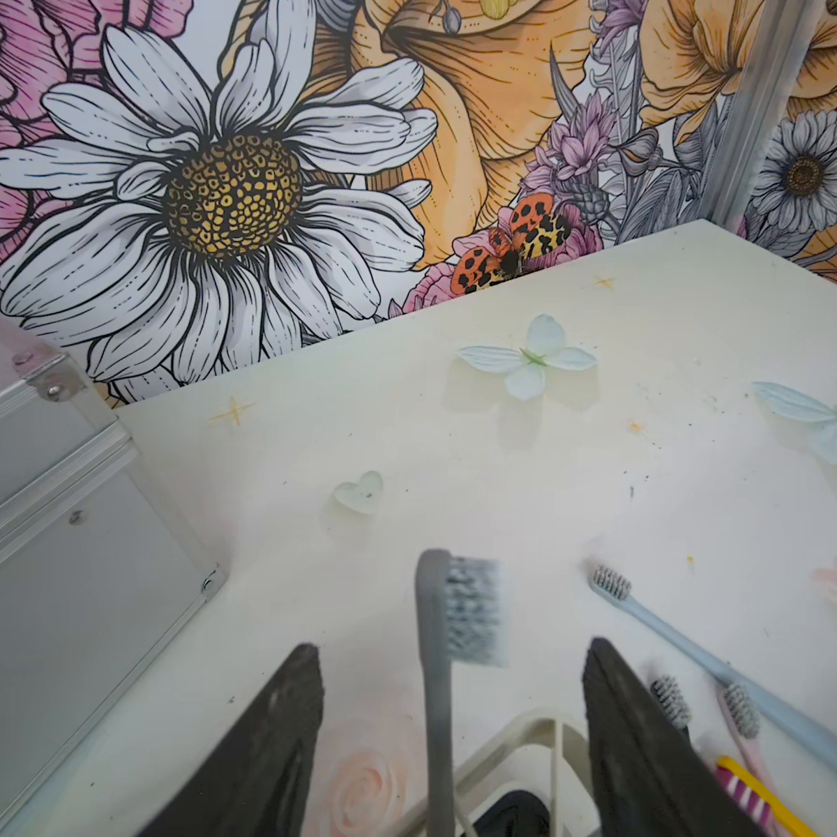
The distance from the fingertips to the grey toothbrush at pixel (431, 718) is 0.9 cm.
